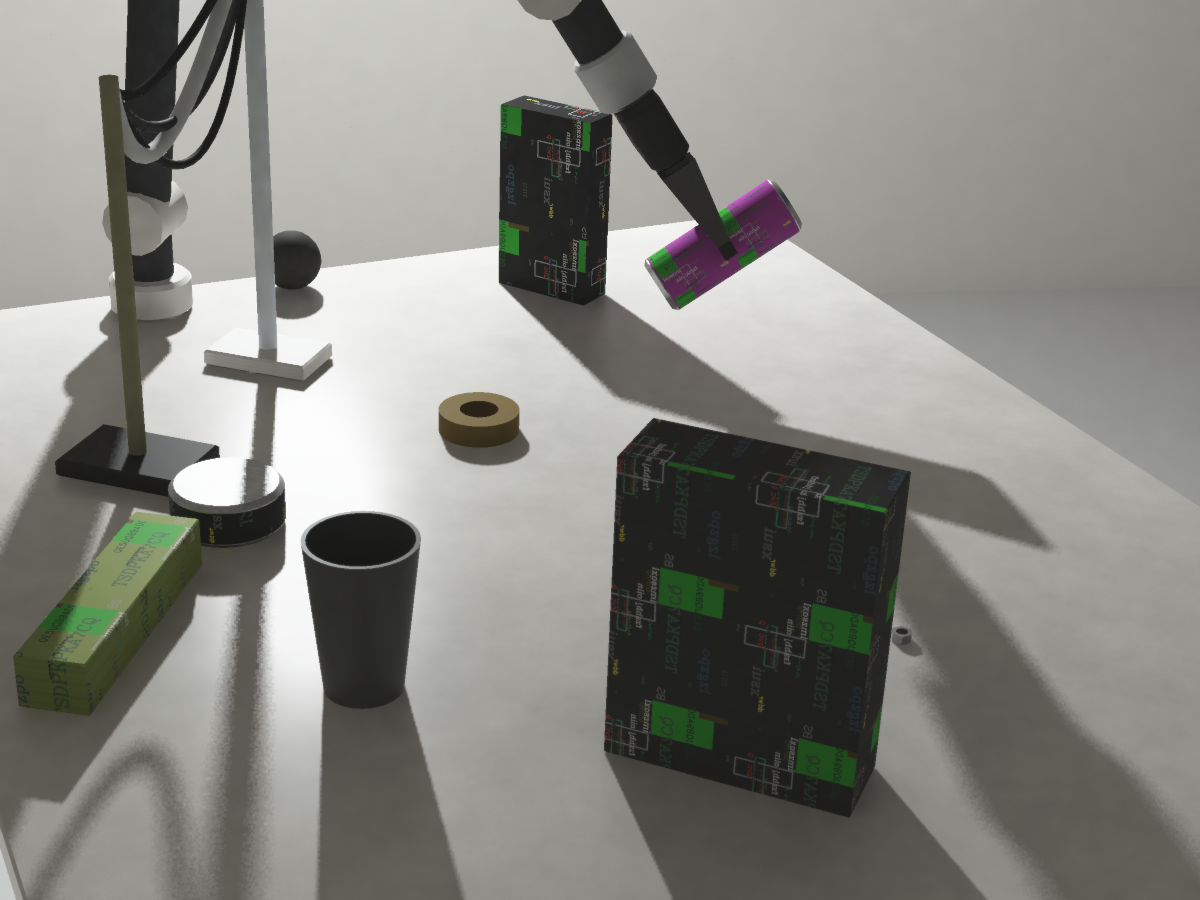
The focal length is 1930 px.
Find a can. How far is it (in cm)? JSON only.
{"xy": [230, 500], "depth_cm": 139.8}
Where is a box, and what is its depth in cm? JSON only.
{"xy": [752, 612], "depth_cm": 111.1}
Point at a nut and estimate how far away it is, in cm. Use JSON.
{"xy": [901, 635], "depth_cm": 131.8}
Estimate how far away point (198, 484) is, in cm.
141.8
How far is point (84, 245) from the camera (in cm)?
413.0
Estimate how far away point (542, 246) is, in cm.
184.9
